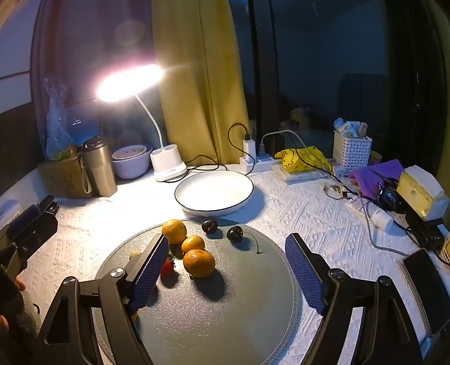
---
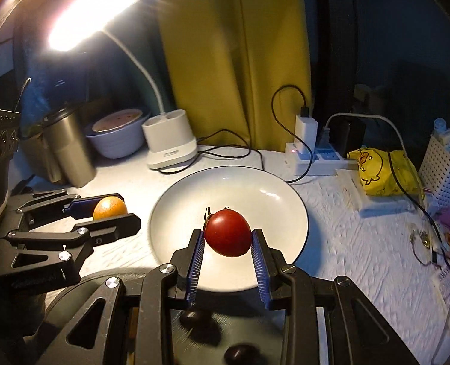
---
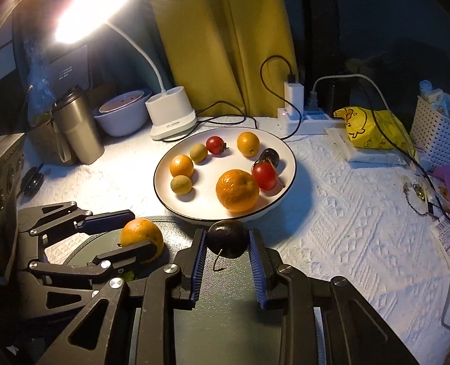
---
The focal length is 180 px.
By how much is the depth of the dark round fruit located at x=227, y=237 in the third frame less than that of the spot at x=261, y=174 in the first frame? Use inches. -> 15.9 inches
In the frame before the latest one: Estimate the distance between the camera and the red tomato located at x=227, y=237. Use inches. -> 4.3 inches
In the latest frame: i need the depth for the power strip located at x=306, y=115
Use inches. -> 11.9 inches
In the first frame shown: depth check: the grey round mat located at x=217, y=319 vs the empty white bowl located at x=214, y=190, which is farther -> The empty white bowl
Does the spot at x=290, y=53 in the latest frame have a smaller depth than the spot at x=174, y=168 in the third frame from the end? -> Yep
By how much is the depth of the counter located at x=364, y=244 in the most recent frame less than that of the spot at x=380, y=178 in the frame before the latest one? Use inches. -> 1.8 inches
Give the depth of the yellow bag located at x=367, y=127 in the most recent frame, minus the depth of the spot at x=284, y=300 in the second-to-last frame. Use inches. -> 5.5 inches
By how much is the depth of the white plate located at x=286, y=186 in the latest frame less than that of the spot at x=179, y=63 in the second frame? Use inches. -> 3.4 inches
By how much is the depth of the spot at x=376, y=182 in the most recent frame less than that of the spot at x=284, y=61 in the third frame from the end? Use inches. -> 11.5 inches
